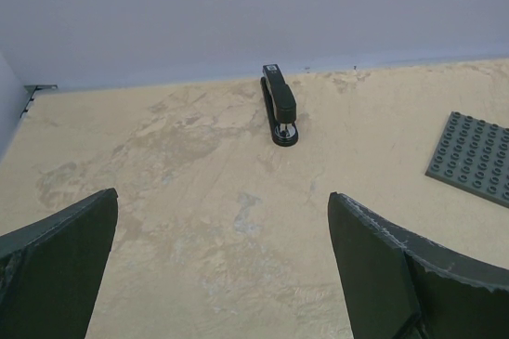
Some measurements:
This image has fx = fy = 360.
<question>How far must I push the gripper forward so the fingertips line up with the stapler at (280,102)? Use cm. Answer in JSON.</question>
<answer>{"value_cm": 27.4}</answer>
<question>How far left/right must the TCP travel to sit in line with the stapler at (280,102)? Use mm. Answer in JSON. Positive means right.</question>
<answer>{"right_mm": 60}</answer>
